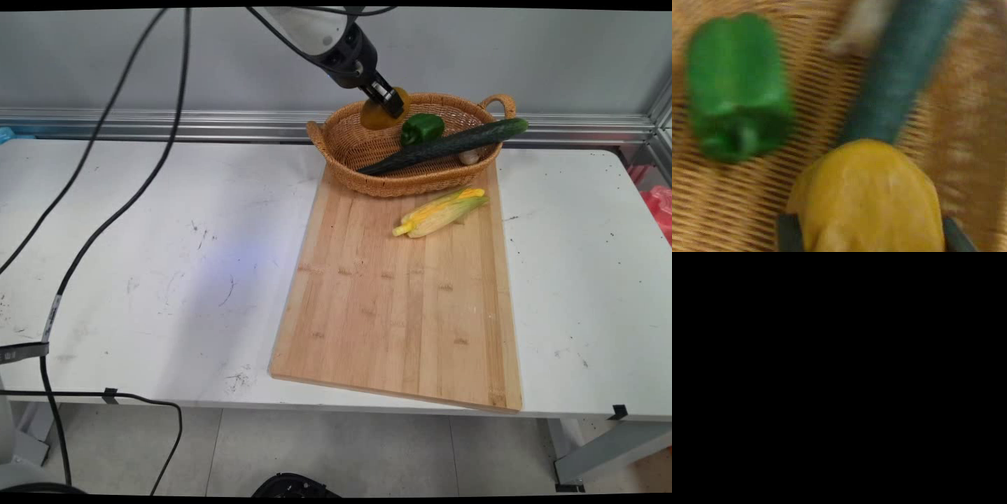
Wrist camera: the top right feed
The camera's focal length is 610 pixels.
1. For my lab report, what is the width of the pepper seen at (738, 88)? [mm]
61 millimetres
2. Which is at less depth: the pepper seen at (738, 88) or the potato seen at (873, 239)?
the potato
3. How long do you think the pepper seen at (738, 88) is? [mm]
88 millimetres
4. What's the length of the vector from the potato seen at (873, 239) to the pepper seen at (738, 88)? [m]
0.208 metres
